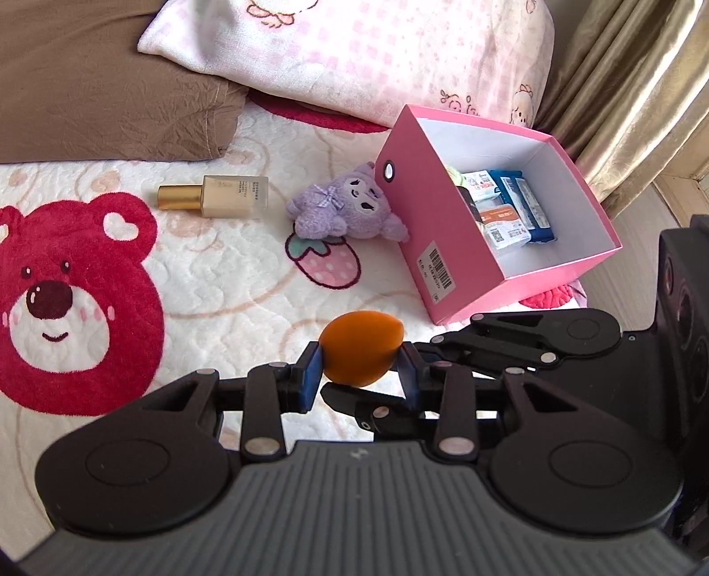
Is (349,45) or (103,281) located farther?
(349,45)

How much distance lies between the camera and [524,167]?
0.476 metres

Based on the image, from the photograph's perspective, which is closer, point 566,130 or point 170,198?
point 170,198

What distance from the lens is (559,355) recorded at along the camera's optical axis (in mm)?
131

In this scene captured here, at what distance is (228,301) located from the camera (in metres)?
0.263

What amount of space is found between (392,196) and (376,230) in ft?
0.184

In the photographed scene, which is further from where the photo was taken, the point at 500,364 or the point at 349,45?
the point at 349,45

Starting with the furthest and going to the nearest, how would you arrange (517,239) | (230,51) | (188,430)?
(517,239) → (230,51) → (188,430)

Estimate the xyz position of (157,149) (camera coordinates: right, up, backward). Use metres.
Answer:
(-0.210, 0.130, -0.284)

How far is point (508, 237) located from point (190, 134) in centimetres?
38.0

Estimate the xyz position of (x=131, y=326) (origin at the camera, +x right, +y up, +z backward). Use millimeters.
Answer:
(-182, -43, -220)

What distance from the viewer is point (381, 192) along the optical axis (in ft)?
1.101

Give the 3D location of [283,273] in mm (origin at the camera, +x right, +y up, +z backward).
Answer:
(-66, 0, -292)

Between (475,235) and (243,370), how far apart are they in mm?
210

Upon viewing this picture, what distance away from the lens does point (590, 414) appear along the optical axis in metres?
0.060

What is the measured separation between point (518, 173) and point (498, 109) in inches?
4.35

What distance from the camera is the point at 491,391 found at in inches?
3.51

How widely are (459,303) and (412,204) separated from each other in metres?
0.108

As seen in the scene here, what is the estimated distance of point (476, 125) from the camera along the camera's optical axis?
0.355m

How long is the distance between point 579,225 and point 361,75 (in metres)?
0.365

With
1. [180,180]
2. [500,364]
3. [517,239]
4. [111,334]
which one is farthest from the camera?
[517,239]

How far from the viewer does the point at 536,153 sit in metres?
0.444

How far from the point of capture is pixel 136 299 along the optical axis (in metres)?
0.232
